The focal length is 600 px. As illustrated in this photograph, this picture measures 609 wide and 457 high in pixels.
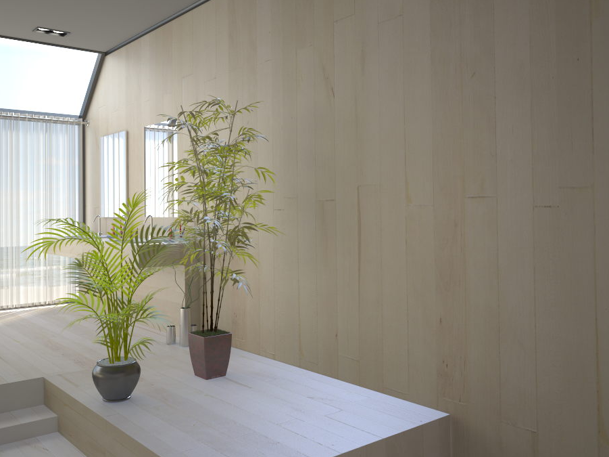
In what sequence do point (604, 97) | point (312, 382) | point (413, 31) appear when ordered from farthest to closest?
point (312, 382), point (413, 31), point (604, 97)

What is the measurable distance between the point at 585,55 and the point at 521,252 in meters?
0.88

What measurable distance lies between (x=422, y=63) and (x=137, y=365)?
7.35ft

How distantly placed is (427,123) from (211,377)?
199 centimetres

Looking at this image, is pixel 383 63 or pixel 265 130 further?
pixel 265 130

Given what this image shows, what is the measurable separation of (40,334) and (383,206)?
3340mm

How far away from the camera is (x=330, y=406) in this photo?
319 cm

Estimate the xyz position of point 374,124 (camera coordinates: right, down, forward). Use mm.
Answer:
(400, -589, 3393)

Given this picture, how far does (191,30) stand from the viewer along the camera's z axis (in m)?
4.94

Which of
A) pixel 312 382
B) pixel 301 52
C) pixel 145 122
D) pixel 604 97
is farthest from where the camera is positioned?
pixel 145 122

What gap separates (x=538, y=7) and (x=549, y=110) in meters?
0.47

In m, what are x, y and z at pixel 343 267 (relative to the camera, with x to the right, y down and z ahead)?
(0.24, 0.23, 3.62)

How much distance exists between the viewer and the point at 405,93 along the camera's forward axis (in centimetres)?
322

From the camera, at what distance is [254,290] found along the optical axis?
4.34 m

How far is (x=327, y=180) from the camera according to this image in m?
3.71

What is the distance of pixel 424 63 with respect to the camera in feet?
10.2

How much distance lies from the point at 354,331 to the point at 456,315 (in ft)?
2.43

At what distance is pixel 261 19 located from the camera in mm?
4185

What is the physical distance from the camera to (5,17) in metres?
5.14

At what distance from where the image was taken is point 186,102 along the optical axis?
504 cm

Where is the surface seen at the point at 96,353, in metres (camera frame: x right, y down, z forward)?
(-1.53, 0.91, 4.40)

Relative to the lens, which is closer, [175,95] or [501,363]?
[501,363]

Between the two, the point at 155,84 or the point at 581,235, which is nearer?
the point at 581,235
